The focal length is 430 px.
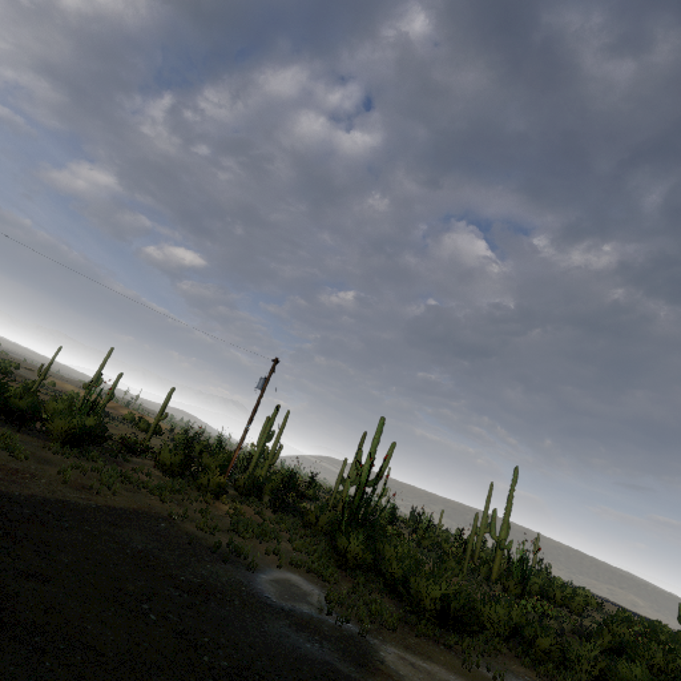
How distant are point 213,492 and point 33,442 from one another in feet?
27.3

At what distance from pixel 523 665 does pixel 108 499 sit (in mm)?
15291

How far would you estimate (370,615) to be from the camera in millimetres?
13132

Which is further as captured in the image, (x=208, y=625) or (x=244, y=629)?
(x=244, y=629)

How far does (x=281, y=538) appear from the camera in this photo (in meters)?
19.0

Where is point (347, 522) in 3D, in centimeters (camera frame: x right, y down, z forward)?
(37, 941, 2310)

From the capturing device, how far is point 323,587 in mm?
15098

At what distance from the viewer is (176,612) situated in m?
8.13

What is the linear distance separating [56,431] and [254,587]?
12.2m

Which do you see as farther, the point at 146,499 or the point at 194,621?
the point at 146,499

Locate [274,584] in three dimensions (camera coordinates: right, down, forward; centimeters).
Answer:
(-191, 699, 1287)

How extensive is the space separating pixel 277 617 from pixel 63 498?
23.1 feet

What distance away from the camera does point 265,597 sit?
11.3 m

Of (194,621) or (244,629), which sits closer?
(194,621)

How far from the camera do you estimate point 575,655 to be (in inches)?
678

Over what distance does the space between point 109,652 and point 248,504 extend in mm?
18896

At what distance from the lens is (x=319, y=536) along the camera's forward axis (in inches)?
946

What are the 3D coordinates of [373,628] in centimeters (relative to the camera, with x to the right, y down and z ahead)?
(91, 806, 1269)

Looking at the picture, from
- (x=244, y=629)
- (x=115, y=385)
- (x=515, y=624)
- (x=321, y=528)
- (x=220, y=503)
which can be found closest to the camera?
(x=244, y=629)

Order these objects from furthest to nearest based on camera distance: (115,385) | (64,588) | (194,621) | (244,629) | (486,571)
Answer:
(115,385) → (486,571) → (244,629) → (194,621) → (64,588)

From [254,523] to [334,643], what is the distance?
9.75 m

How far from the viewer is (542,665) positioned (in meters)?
16.5

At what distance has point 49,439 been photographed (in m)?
20.4
